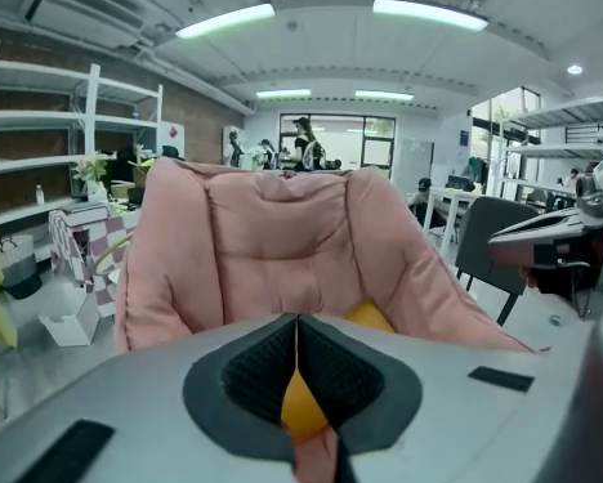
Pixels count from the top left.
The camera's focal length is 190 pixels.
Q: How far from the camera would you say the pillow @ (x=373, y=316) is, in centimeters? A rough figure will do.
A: 40 centimeters
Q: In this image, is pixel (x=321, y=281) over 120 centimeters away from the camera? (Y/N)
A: N
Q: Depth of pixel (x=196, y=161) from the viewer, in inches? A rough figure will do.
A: 139 inches
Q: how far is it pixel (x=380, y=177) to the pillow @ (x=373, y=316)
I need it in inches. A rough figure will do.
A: 15 inches
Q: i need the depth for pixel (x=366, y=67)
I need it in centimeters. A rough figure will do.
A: 269 centimeters
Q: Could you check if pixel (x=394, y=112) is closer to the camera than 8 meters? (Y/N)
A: Y
